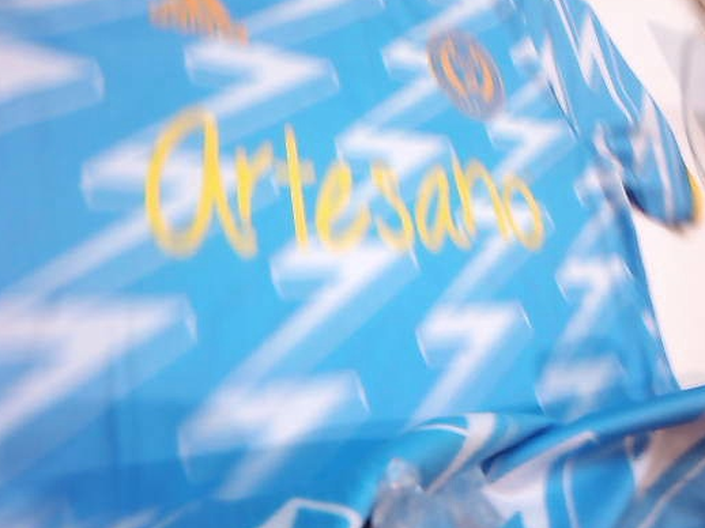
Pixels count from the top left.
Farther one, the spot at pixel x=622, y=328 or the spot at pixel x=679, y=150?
spot at pixel x=679, y=150
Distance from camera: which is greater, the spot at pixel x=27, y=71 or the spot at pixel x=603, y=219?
spot at pixel x=603, y=219
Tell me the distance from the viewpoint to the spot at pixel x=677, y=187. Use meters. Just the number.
0.568
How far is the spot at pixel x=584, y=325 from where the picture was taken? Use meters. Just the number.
0.422
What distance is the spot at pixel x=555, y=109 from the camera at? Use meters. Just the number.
0.505
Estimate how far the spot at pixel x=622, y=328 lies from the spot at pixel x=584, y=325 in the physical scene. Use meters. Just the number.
0.043
